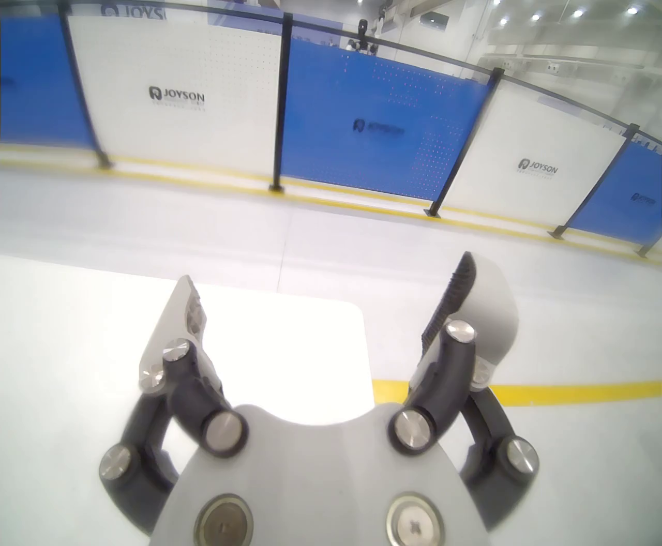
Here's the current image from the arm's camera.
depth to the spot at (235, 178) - 2.08 metres
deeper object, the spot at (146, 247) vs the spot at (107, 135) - the spot at (107, 135)
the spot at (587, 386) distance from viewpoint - 1.19 metres
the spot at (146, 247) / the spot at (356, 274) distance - 1.22 metres
